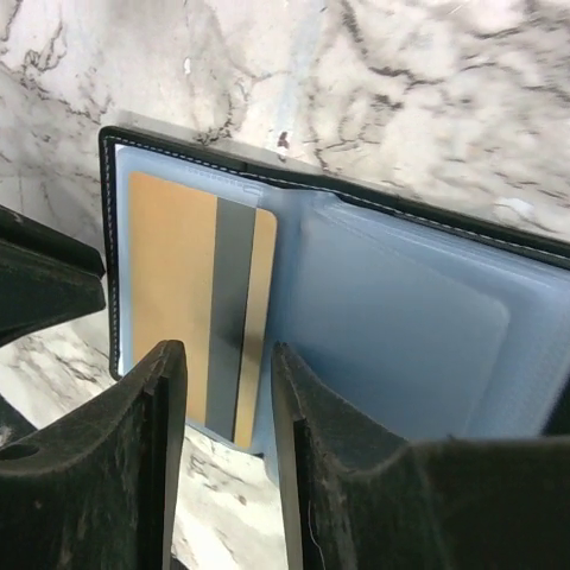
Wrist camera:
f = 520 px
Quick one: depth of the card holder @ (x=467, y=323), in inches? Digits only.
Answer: 4.9
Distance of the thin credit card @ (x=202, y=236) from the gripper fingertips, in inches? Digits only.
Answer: 1.4
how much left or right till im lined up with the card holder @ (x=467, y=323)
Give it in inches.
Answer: right 2.3
